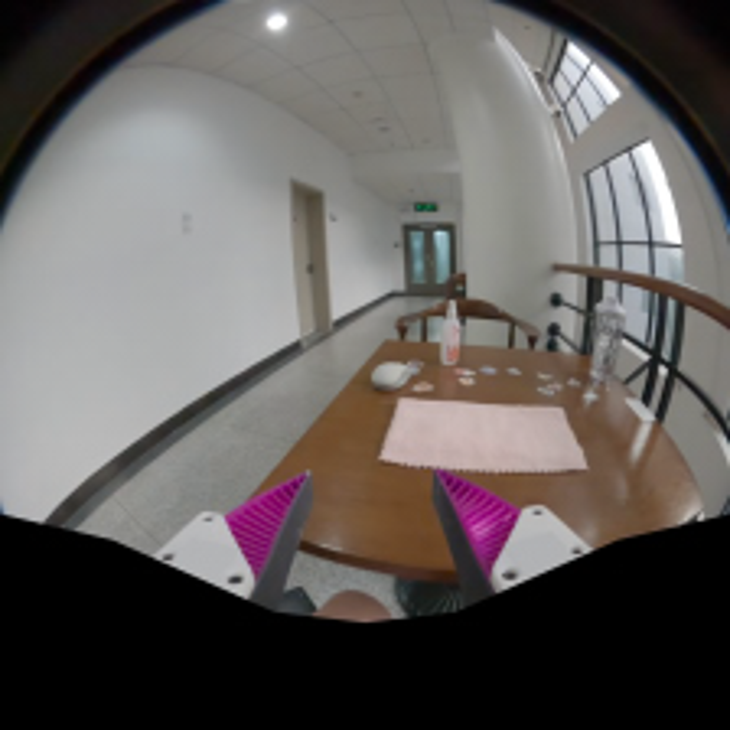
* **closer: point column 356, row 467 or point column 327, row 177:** Point column 356, row 467.
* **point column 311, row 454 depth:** 37.7 cm.
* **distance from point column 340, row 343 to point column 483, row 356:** 299.4 cm.
